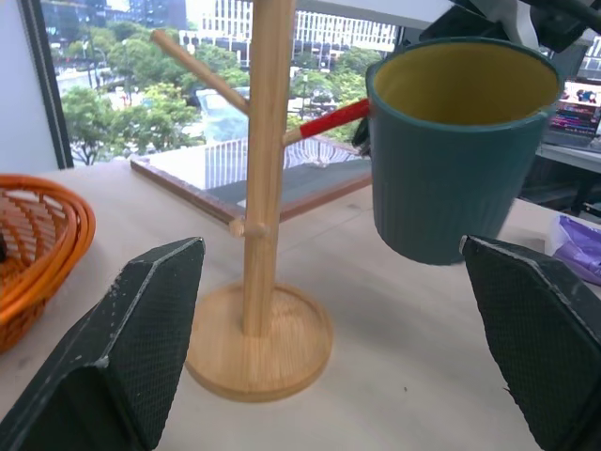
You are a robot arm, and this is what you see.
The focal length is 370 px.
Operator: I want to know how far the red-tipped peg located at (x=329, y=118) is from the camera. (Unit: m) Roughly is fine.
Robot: Around 0.21 m.
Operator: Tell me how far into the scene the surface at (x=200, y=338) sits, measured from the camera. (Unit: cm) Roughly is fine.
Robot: Around 27 cm.
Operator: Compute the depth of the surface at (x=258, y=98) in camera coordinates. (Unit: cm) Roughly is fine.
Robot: Around 20 cm.
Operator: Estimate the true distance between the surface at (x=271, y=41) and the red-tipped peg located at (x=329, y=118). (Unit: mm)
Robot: Around 51 mm.
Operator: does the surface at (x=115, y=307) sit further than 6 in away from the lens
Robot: Nope.
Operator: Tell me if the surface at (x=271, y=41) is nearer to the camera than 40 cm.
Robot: Yep.
